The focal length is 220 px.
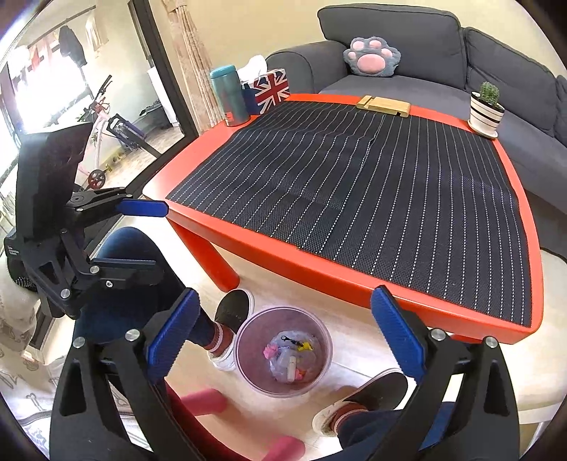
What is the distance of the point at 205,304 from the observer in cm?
75.3

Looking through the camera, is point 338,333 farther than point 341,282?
Yes

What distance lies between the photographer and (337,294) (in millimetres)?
220

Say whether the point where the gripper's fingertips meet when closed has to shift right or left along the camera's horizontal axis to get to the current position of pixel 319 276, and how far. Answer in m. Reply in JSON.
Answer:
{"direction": "right", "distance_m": 0.035}

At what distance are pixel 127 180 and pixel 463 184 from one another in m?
2.150

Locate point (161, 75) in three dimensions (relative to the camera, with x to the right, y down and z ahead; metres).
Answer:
(-0.893, -1.133, 1.120)

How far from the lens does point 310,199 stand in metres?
0.278

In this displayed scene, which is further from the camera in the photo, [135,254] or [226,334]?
[226,334]

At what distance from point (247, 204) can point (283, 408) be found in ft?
1.879

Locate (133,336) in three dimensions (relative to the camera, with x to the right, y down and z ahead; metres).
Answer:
(-0.058, 0.042, 0.063)

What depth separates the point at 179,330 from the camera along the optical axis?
84mm

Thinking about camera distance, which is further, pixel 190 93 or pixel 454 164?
pixel 190 93

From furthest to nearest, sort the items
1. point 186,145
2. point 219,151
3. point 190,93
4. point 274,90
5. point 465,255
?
1. point 186,145
2. point 190,93
3. point 274,90
4. point 219,151
5. point 465,255

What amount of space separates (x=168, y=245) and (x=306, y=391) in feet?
3.103

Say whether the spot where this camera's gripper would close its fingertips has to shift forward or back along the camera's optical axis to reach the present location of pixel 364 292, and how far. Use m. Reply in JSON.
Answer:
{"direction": "forward", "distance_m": 0.064}

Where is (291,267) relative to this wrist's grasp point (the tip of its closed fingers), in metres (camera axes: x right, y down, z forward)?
(0.007, 0.004, 0.103)

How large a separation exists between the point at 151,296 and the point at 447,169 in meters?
0.521

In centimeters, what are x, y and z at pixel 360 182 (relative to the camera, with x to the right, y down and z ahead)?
(10.5, -6.4, 28.1)

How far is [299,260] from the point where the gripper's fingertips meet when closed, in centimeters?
9.6

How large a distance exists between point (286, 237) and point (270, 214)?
0.144 feet

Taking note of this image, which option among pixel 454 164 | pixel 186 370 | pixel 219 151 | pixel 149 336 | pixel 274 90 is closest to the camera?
pixel 149 336

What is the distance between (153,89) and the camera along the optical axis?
2089mm

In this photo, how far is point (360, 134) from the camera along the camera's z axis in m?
0.364

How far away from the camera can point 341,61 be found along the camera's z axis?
0.808 metres

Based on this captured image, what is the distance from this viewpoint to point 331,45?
766 mm

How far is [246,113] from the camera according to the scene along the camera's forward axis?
19.50 inches

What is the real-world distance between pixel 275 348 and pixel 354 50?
1277mm
